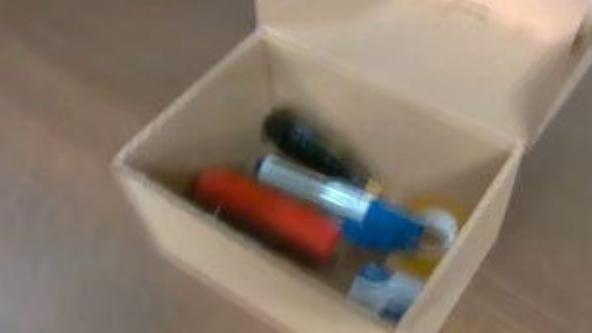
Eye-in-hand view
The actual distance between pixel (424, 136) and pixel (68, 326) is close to 0.260 meters.
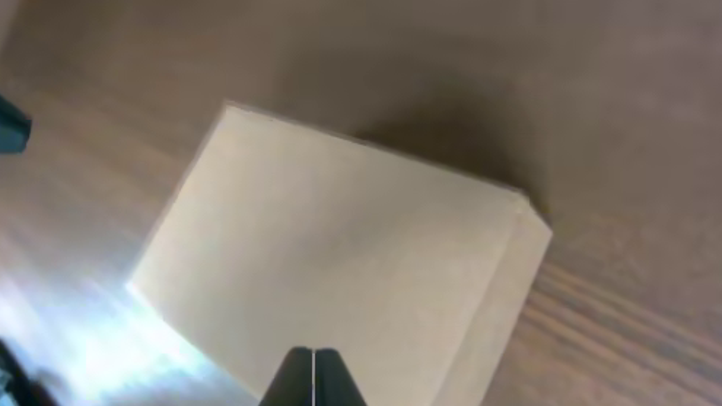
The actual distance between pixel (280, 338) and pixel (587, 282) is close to 0.174 meters.
